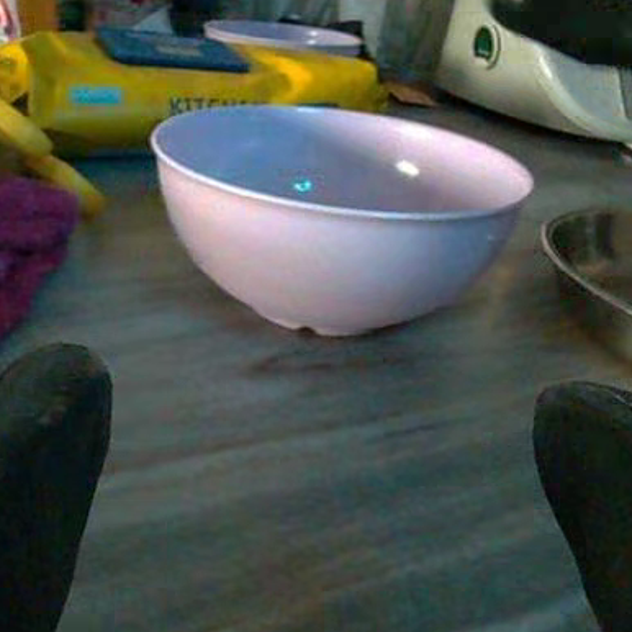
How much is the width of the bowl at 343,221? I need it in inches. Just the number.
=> 4.5
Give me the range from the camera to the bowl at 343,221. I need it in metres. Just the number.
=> 0.187
